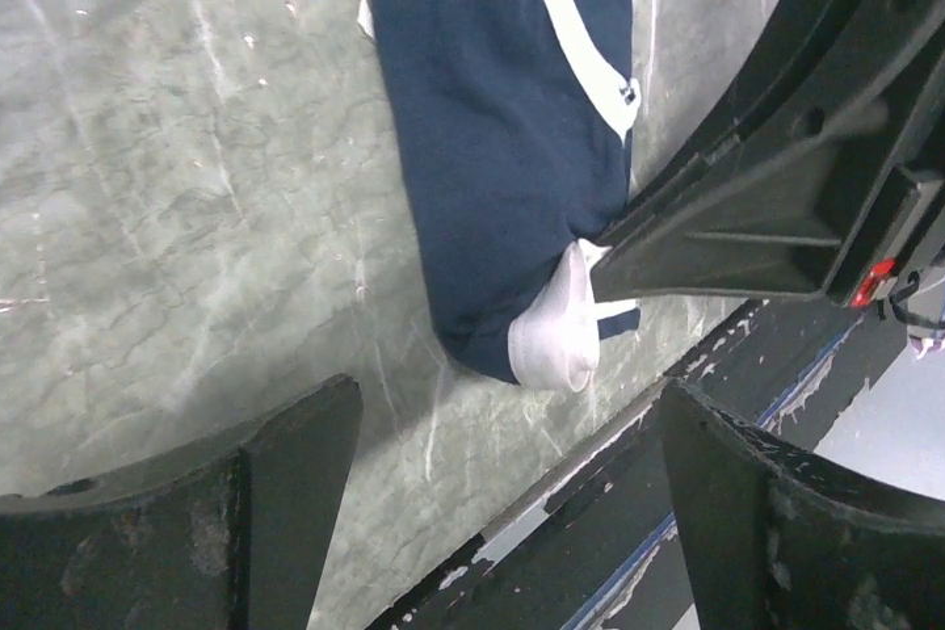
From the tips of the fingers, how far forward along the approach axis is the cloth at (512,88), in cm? Roughly 7.6 cm
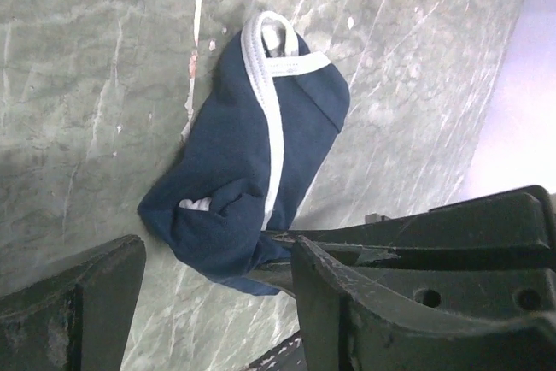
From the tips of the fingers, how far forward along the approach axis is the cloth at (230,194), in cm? Roughly 1.7 cm
